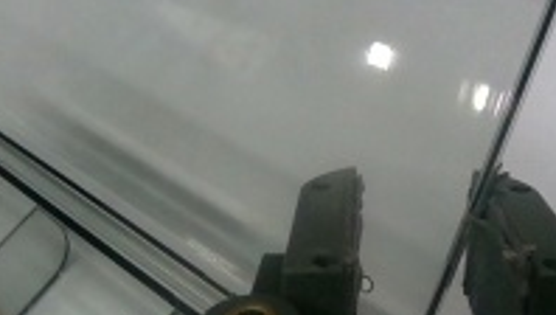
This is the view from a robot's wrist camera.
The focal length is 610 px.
**What is the depth value of point 554,142, in m? Digits only.**
0.175

**Need depth of point 268,313 from the camera. Answer in m. Digits only.**
0.071

**How far are point 18,178 and point 82,215 from each other, in m? Digits only.**
0.026

**does point 18,178 sit closer to the lens than point 130,240 does
Answer yes or no.**
No

**What's the depth to point 526,133, in m? Digits only.**
0.179

**how far away is point 189,279 from the camera in this shot
Answer in m. Digits only.**
0.131

**Estimate how far point 189,279 lies from point 526,133 in the physical scene. Answer in m. Digits only.**
0.111

**How far is point 130,240 from point 554,142, in m? Digits only.**
0.122

